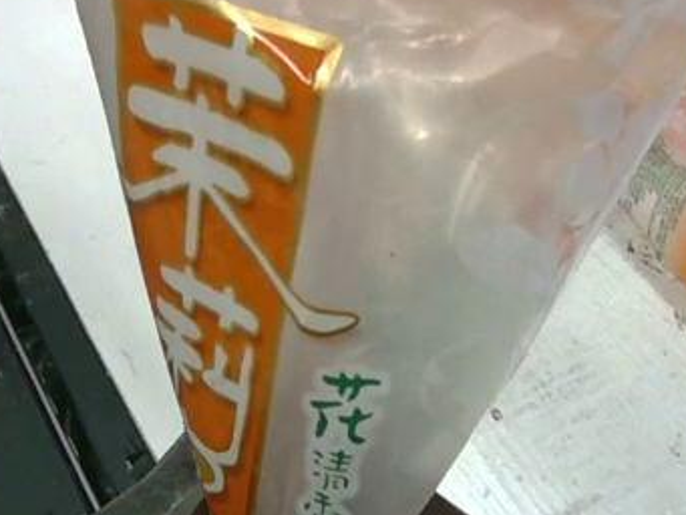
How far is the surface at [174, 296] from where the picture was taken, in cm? about 7.5cm
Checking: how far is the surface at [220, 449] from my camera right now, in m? about 0.080m
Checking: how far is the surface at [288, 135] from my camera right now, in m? about 0.063m
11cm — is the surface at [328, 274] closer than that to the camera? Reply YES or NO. YES
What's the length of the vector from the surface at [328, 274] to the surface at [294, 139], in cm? about 1.1cm
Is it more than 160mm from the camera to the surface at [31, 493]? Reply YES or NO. YES
